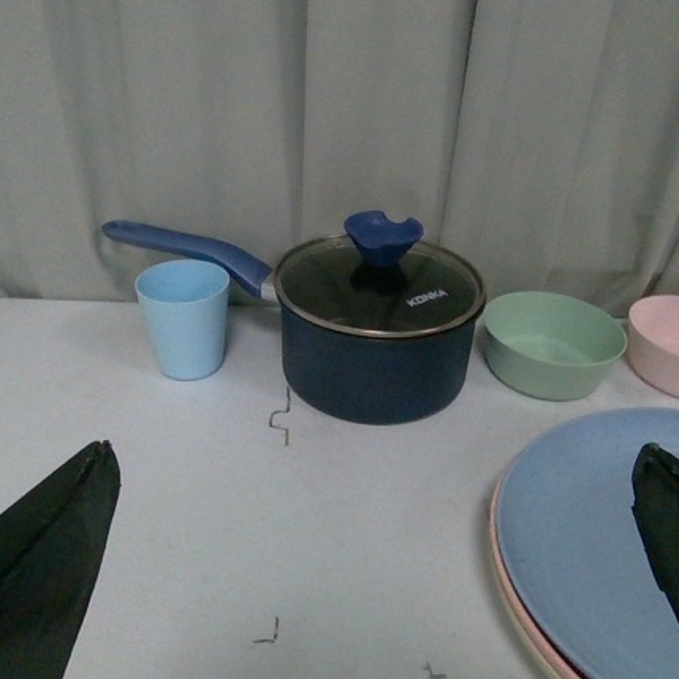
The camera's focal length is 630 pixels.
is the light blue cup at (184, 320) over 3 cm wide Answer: yes
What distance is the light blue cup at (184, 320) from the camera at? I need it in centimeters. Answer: roughly 50 cm
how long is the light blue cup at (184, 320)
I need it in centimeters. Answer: roughly 10 cm
